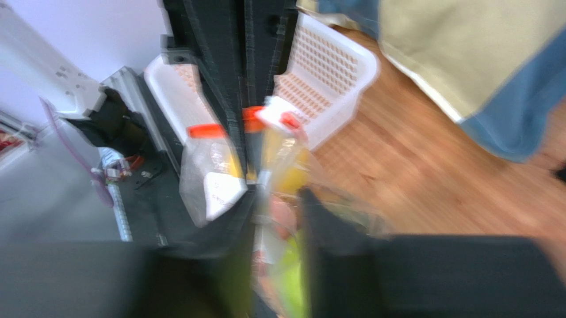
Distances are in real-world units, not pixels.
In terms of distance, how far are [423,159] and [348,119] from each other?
121 millimetres

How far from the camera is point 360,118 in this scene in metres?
0.445

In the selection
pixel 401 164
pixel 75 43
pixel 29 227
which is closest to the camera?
pixel 401 164

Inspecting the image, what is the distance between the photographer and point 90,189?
57.6 centimetres

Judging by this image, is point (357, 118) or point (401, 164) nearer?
point (401, 164)

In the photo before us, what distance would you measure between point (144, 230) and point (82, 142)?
341mm

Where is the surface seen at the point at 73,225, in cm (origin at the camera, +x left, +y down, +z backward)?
(39.5, 13.0, -54.1)

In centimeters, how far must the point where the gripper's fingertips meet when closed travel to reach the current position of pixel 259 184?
1.4

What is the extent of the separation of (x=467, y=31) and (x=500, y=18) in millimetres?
31

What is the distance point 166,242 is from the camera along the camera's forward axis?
0.450 meters

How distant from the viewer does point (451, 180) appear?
0.356 meters

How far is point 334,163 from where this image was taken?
1.389 ft

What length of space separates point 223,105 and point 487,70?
31.2 centimetres

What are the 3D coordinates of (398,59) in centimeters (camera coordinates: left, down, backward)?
(-17.1, -14.2, -40.6)

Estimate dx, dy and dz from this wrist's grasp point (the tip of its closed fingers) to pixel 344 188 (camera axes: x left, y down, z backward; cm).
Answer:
(-9.2, 2.6, -25.0)

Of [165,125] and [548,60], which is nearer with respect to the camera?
[548,60]

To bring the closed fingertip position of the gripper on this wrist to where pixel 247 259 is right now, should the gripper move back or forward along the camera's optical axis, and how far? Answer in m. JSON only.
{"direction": "back", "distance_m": 0.050}

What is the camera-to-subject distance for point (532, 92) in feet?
0.939

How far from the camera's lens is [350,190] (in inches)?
15.54

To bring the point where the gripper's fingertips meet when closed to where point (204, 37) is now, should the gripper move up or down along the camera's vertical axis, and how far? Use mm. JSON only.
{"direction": "up", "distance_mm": 69}

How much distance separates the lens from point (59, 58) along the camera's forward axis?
397 millimetres

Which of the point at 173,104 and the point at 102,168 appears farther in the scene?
the point at 102,168

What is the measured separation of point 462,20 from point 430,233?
9.81 inches

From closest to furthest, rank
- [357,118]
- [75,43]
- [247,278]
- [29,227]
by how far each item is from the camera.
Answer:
[247,278]
[357,118]
[29,227]
[75,43]

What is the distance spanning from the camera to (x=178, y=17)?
0.158 meters

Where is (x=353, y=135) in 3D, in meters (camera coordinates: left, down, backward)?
(-0.113, -0.035, -0.434)

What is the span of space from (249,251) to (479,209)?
33.4 cm
